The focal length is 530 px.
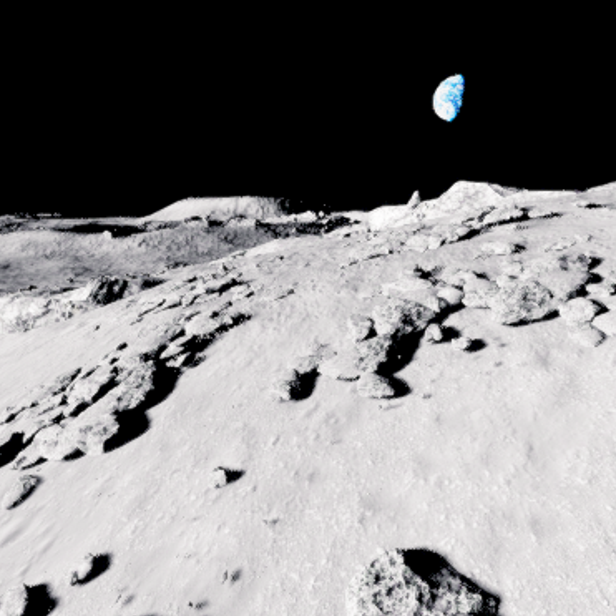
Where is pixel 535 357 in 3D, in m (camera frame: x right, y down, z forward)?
(5.04, 1.05, 11.53)

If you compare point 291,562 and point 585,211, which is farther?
point 585,211

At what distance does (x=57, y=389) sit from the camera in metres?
19.1

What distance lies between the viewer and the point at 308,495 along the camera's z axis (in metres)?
10.4

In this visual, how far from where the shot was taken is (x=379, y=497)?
9800 mm

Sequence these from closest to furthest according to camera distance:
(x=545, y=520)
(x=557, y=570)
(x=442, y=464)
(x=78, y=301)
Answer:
(x=557, y=570)
(x=545, y=520)
(x=442, y=464)
(x=78, y=301)

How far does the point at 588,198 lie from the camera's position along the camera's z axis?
20751mm

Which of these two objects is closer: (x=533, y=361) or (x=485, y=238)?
(x=533, y=361)

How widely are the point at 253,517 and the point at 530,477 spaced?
491 centimetres

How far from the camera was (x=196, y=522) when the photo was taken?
1078cm

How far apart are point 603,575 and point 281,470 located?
19.2 ft

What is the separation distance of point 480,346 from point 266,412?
5.28m

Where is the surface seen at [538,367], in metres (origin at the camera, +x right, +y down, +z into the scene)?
(4.97, 1.23, 11.23)

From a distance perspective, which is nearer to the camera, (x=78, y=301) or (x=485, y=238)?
(x=485, y=238)

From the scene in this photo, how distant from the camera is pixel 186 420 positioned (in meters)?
13.9

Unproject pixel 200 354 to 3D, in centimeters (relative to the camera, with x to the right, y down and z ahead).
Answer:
(-327, 131, 1760)

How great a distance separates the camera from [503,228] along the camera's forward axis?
65.1 ft

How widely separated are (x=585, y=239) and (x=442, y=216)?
1432cm

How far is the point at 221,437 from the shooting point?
41.7 ft

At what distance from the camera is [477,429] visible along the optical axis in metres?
10.4

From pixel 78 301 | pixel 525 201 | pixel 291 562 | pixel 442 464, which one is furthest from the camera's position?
pixel 78 301

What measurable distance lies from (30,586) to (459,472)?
7.83m

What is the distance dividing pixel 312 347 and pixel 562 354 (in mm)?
6646
